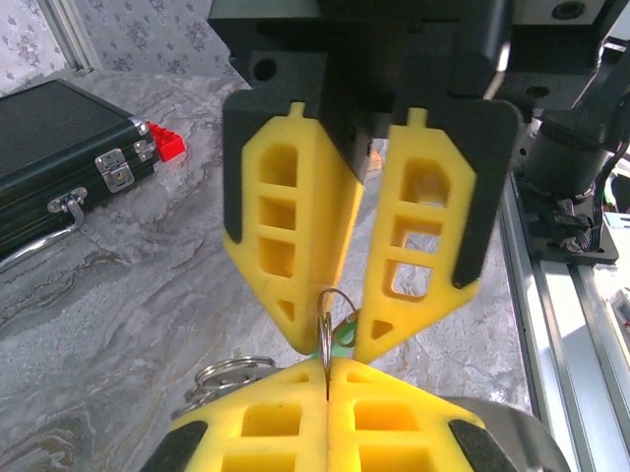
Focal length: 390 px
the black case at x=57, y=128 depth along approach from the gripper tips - 13 in
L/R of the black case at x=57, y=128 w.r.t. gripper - left
